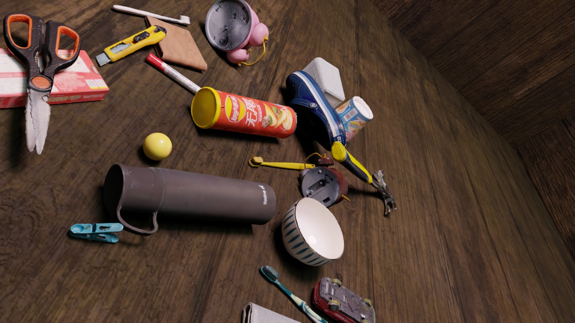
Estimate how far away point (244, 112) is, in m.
0.744
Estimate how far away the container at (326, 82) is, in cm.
108.0
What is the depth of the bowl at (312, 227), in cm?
69.7
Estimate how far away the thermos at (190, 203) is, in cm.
57.6
